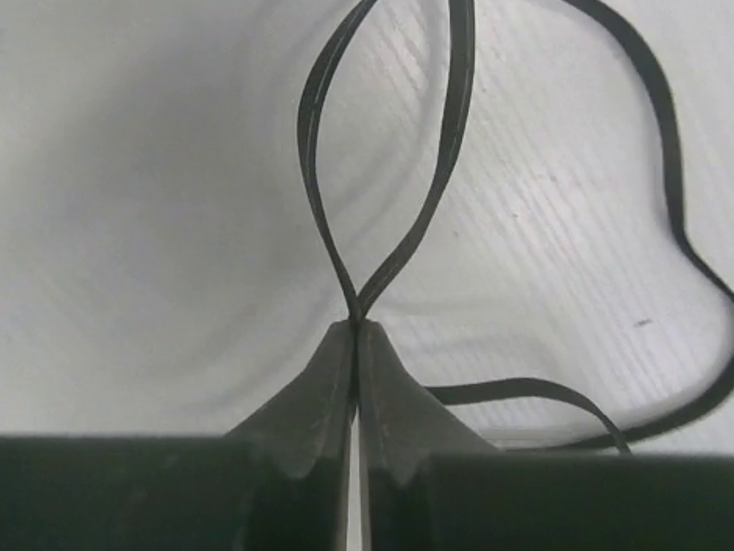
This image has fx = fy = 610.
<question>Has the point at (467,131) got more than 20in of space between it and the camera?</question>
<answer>Nope.</answer>
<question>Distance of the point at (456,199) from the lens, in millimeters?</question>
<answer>About 178mm.</answer>
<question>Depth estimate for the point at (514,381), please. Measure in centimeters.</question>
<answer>About 20.0cm.</answer>
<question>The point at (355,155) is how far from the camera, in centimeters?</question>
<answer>About 17.2cm.</answer>
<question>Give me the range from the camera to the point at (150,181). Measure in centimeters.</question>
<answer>About 17.2cm.</answer>
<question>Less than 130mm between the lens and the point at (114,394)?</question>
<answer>Nope.</answer>
